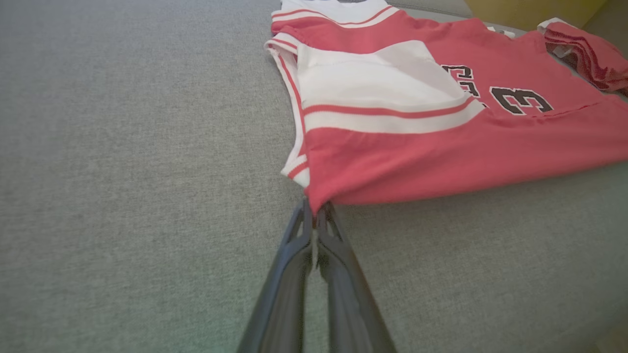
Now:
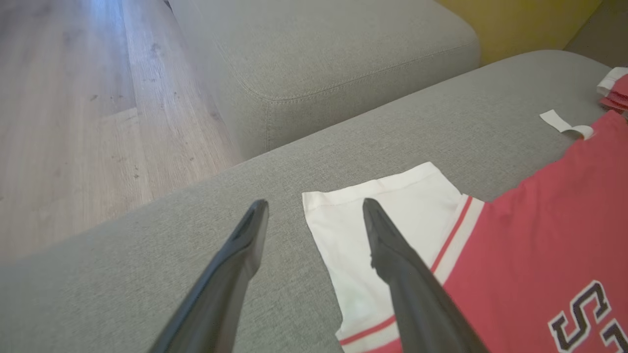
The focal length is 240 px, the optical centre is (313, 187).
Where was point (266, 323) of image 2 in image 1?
[229, 16]
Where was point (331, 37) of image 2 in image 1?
out of view
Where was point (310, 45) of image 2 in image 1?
out of view
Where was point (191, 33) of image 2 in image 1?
out of view
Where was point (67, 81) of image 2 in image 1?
out of view
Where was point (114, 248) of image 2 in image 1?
out of view
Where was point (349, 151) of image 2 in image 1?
out of view
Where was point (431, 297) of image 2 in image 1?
on the gripper
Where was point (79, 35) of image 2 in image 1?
out of view
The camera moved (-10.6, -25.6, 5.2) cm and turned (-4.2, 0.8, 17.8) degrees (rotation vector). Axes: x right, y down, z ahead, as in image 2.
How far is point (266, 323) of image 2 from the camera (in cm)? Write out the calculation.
Match in image 1: (229, 16)
Lens distortion: small
With the camera's turn undone = (229, 16) rotated by (4.2, -0.8, -17.8) degrees = (167, 24)
Parallax in y = 24 - 323 = -299 px
Pixels from centre = 24 - 187 = -163 px
Depth = (focal length × move down - pixels from centre × move ahead) / parallax = (240 × (-25.6) - (-163) × 5.2) / (-299) = (-6144 - (-847.6)) / (-299) = -5296.4 / (-299) = 17.7 cm
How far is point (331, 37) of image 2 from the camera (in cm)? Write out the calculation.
Match in image 1: out of view, so can't triangulate
Depth ≈ 42.5 cm
